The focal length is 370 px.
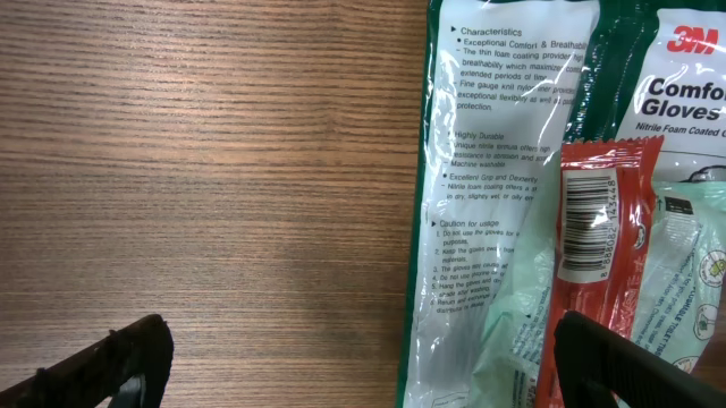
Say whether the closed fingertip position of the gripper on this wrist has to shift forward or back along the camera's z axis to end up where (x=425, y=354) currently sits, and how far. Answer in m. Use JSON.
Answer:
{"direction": "forward", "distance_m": 0.051}

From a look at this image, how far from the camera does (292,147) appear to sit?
0.140 m

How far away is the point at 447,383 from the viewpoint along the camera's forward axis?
14.6cm

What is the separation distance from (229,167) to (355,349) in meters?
0.095

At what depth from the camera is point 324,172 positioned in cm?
14.3

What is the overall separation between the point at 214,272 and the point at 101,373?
0.086 m

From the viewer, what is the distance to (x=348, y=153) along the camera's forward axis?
14.1 cm

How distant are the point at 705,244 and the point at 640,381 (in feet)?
0.289

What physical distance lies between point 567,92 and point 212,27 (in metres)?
0.125

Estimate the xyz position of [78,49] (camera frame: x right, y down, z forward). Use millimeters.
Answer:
(-101, -55, 128)

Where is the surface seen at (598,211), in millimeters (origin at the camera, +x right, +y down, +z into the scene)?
(62, 2, 97)

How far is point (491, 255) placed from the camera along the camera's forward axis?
0.466ft

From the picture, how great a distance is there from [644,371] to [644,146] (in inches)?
2.49

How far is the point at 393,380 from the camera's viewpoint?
169 mm

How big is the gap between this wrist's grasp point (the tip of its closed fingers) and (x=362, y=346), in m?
0.074

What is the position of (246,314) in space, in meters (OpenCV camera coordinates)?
(-0.050, 0.047, 0.157)

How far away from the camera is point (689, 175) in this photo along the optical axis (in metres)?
0.133

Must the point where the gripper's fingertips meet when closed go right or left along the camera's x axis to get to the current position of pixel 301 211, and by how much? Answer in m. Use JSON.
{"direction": "left", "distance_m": 0.024}

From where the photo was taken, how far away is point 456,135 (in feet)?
0.418

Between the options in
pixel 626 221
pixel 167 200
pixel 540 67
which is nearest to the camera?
pixel 626 221

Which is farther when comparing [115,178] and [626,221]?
[115,178]

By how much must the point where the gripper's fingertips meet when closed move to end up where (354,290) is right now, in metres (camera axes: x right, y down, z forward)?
(-0.003, 0.003, 0.061)

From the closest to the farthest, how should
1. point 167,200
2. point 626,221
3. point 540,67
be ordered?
point 626,221 → point 540,67 → point 167,200

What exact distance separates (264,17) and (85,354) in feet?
0.369

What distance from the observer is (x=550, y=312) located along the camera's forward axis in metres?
0.111

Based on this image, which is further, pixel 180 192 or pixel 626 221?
pixel 180 192
